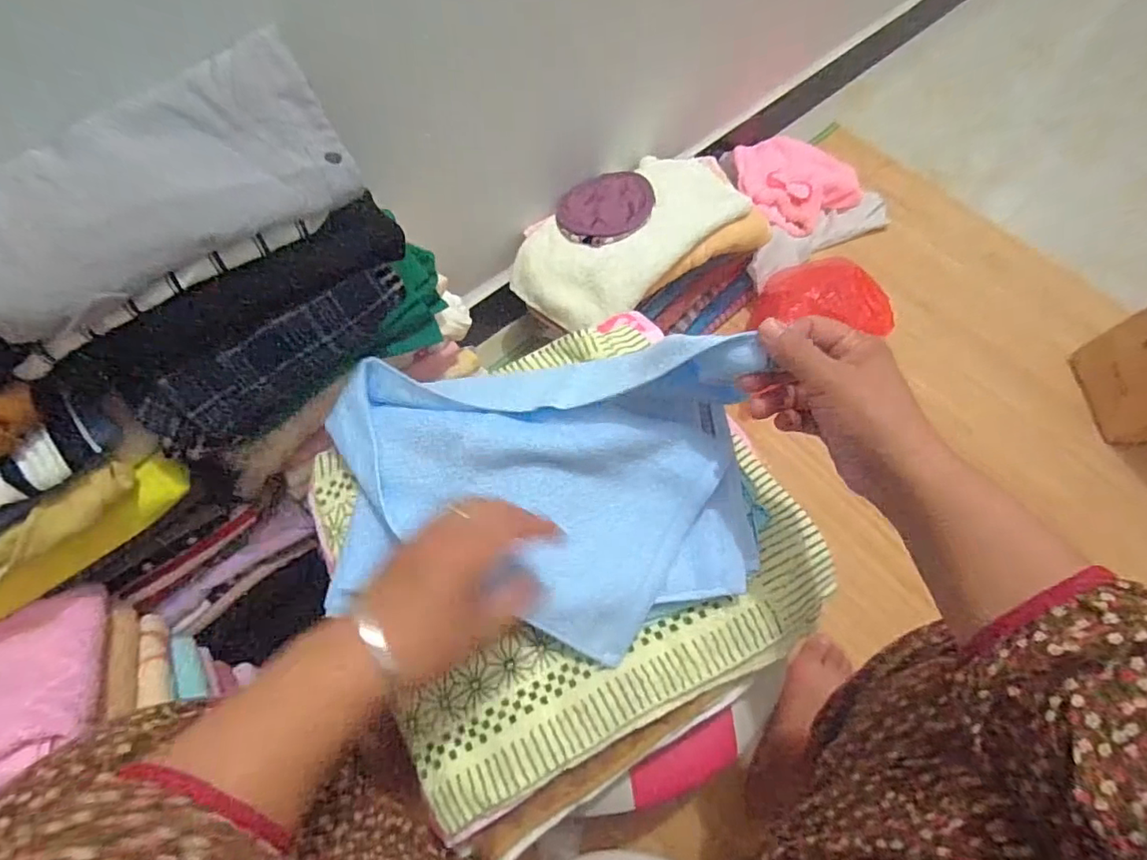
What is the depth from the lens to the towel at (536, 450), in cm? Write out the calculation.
Edges: (333, 568), (758, 565)
True size parallel to the image plane ~ 31.2 cm
Size in the image = sqrt((758 - 333)**2 + (568 - 565)**2) = 425 px
Focal length ~ 550 px
Distance = focal length * true size / size in the image = 550 * 31.2 / 425 = 40.4 cm
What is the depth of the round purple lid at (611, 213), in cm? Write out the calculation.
Edges: (556, 225), (654, 193)
True size parallel to the image plane ~ 14.6 cm
Size in the image = sqrt((654 - 556)**2 + (225 - 193)**2) = 103 px
Distance = focal length * true size / size in the image = 550 * 14.6 / 103 = 78.0 cm
